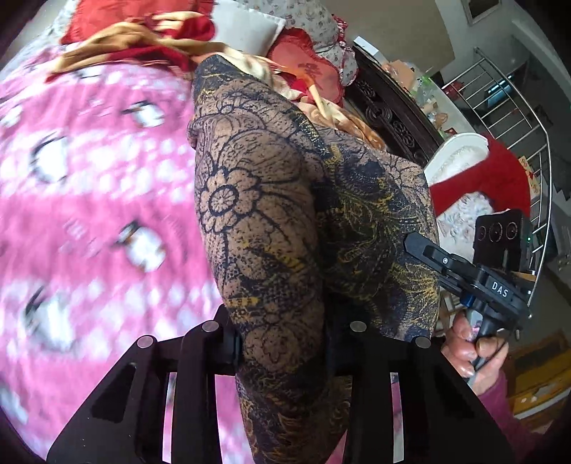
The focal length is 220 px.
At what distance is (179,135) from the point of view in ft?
0.627

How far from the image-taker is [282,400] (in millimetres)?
73

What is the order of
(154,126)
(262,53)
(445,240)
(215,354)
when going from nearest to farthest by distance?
(215,354), (154,126), (262,53), (445,240)

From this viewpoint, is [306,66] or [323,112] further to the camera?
[306,66]

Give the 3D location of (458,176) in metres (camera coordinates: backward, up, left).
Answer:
(-0.531, 0.186, -0.572)

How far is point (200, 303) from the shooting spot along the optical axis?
18.2 centimetres

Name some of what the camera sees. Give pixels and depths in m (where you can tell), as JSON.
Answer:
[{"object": "pink penguin blanket", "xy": [88, 214]}, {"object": "metal railing", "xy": [516, 107]}, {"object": "white seat", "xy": [457, 156], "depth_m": 0.523}]

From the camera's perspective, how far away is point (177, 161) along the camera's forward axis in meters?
0.185

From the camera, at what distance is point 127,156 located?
0.153 metres

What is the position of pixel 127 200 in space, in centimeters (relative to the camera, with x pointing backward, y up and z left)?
(-15.8, 3.0, 13.7)

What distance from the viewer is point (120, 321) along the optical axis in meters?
0.123

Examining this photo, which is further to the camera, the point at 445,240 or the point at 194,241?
the point at 445,240

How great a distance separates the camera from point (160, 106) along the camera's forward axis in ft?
0.607

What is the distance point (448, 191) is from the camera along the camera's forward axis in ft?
1.840

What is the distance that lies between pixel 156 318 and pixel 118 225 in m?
0.087

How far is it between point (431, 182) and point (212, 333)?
75.9 cm

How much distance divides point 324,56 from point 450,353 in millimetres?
1093
